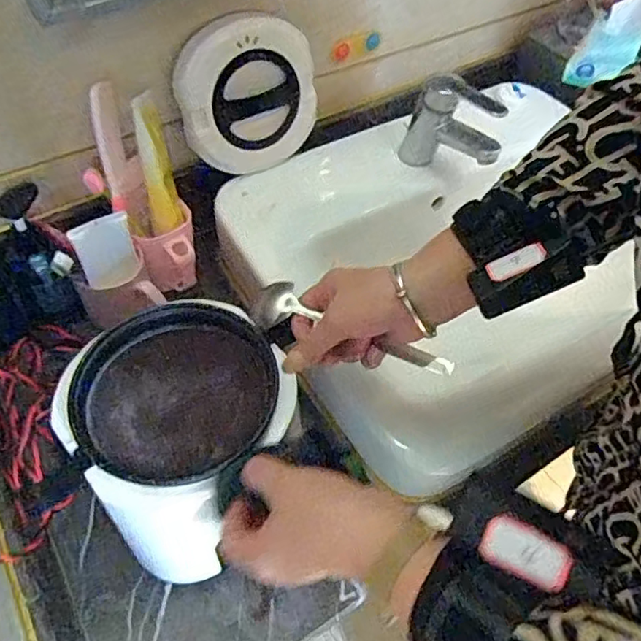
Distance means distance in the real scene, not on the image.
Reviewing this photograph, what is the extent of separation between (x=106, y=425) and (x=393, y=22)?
0.625 m

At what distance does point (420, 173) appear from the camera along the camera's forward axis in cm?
72.9

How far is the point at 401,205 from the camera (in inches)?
27.81

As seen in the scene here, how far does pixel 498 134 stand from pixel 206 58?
41.4 centimetres

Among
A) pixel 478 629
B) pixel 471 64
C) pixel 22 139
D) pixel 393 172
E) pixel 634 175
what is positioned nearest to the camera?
pixel 478 629

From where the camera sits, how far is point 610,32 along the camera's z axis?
743mm

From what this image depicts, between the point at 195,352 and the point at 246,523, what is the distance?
0.478ft

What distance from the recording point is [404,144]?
2.396 feet

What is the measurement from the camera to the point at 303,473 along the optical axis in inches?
14.05

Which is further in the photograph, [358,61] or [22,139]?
[358,61]

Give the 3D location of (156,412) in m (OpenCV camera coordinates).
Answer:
(-0.125, 0.070, 0.432)

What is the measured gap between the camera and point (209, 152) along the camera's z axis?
65.7 centimetres

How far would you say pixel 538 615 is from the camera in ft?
0.849

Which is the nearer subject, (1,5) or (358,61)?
(1,5)

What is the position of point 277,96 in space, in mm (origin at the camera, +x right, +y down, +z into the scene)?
(-50, -259, 659)

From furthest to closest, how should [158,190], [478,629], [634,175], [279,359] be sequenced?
[158,190] > [279,359] > [634,175] > [478,629]

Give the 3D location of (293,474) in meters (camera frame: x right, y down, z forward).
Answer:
(-0.017, 0.097, 0.357)

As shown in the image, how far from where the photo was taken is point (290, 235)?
0.658m

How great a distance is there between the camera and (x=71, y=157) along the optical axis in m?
0.624

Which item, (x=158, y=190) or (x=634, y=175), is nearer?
(x=634, y=175)

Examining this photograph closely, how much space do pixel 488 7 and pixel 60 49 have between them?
1.950 feet

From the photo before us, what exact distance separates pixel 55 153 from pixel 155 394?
1.086ft

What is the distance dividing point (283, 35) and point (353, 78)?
0.170 meters
